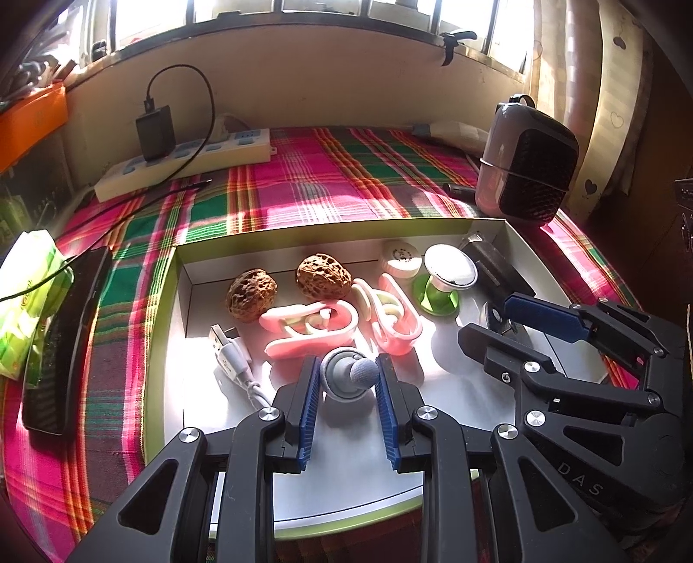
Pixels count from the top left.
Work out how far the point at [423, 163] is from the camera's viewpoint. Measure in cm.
About 32.9 cm from the camera.
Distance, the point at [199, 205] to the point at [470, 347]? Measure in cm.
They're about 25.2 cm apart.
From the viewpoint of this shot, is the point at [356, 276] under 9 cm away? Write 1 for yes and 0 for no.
0
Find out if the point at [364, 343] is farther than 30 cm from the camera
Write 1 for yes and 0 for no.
0
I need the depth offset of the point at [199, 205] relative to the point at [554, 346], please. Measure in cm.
7.0 cm farther.
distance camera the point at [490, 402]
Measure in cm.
Approximately 12.6 cm.
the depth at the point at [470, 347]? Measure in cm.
Somewhere near 13.0 cm.
